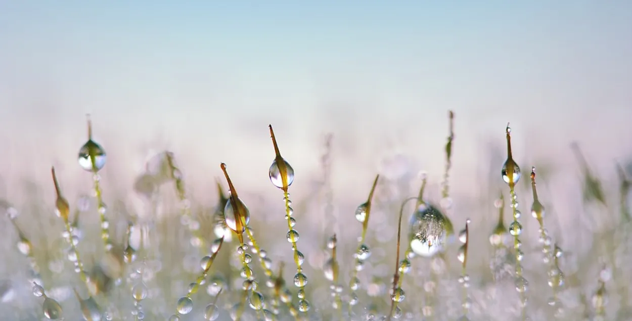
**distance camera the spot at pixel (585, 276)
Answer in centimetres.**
5.2 centimetres.

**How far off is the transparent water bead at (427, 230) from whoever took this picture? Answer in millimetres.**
38 millimetres.

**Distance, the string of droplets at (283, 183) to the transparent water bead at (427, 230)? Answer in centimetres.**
1.1 centimetres.

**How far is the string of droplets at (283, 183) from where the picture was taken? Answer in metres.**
0.033 metres.

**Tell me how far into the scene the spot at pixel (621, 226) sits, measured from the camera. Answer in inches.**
2.0 inches.

